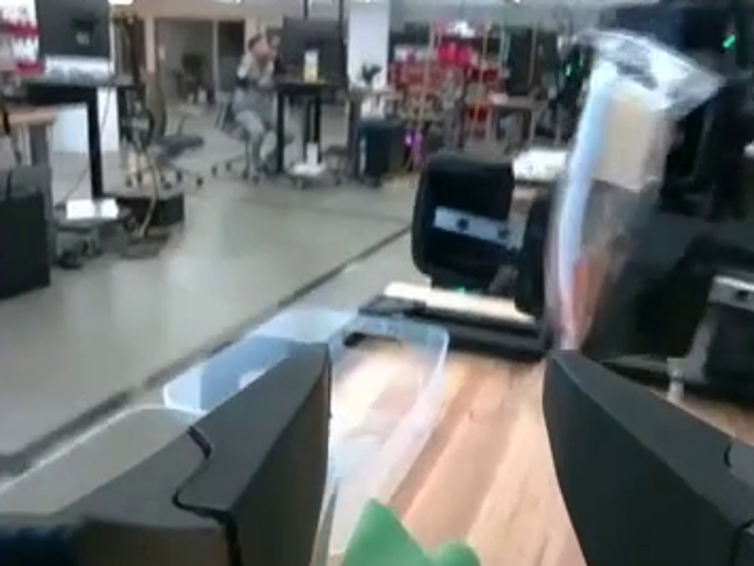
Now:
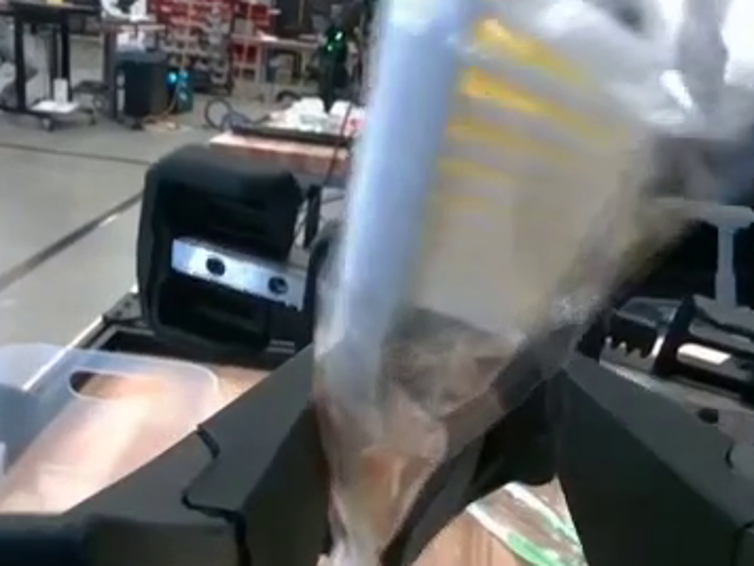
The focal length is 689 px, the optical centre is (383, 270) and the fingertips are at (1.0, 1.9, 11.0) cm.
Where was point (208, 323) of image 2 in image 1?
[457, 265]
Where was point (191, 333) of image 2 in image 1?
[448, 269]
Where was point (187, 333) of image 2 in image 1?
[446, 269]
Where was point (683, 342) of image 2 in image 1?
out of view
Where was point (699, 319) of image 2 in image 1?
out of view
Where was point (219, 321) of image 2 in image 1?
[463, 264]
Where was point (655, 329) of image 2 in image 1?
out of view
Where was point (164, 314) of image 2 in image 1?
[429, 259]
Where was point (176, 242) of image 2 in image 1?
[438, 210]
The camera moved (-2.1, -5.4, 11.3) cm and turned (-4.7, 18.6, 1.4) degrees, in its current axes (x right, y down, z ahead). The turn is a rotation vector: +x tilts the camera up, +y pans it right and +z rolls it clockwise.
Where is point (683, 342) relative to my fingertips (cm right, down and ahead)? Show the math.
Match in image 1: out of view, so can't triangulate
Estimated depth ~ 18.3 cm
Right of the camera = (x - centre x) * depth / focal length = (683 - 383) * 18.3 / 689 = 8.0 cm
Down from the camera = (y - centre y) * depth / focal length = (342 - 270) * 18.3 / 689 = 1.9 cm
From the fingertips = (right, down, depth) - fingertips = (8.0, 1.9, 18.3) - (1.0, 1.9, 11.0) = (7.0, 0.0, 7.3) cm
Is that point where the fingertips would close? no
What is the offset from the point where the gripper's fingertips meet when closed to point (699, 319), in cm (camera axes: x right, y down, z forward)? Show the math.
Match in image 1: out of view, so can't triangulate
Estimated depth ~ 17.9 cm
Right of the camera = (x - centre x) * depth / focal length = (699 - 383) * 17.9 / 689 = 8.2 cm
Down from the camera = (y - centre y) * depth / focal length = (319 - 270) * 17.9 / 689 = 1.3 cm
From the fingertips = (right, down, depth) - fingertips = (8.2, 1.3, 17.9) - (1.0, 1.9, 11.0) = (7.2, -0.6, 6.9) cm
Is that point where the fingertips would close? no
